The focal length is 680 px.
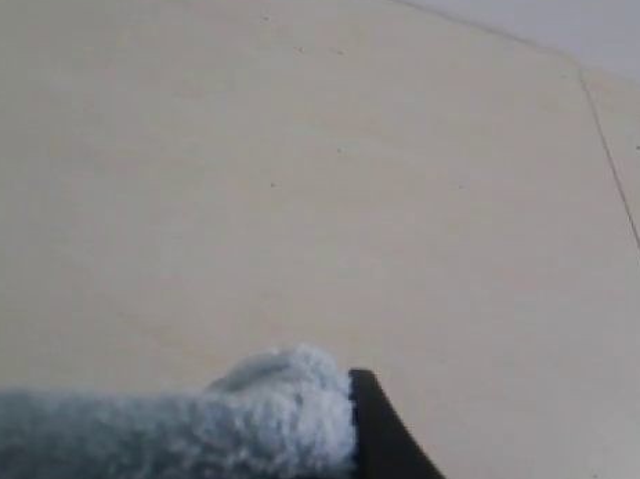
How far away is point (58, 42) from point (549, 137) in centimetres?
28.8

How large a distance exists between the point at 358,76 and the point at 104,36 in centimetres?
13.6

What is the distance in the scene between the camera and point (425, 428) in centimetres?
28.8

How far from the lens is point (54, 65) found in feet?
0.99

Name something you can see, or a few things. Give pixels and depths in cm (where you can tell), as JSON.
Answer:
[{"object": "fluffy towel", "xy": [104, 447]}, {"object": "tabletop", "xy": [241, 145], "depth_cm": 32.2}]

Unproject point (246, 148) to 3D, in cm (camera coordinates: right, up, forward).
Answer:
(-3.5, 4.3, 32.3)

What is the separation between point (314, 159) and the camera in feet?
1.11

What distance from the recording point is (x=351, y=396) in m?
0.10

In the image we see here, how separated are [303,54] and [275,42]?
0.053 feet

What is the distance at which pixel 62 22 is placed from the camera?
316mm

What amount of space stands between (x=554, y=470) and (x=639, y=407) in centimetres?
7.1

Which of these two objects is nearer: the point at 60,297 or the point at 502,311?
the point at 60,297

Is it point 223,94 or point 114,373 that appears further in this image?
point 223,94

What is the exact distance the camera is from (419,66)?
40.8 centimetres

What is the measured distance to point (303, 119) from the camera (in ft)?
1.14

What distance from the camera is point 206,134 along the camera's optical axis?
317mm

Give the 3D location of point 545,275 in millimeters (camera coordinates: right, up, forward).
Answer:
(121, -19, 364)

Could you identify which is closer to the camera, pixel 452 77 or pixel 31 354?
pixel 31 354
